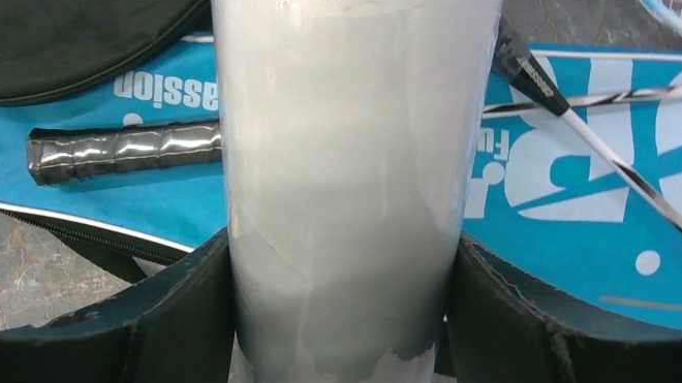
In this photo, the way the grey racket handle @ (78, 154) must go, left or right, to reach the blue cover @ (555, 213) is right.
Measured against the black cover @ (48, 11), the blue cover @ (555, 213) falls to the right in the image.
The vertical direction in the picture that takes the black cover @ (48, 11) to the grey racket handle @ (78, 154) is down.
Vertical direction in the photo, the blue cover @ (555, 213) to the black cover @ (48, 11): up.
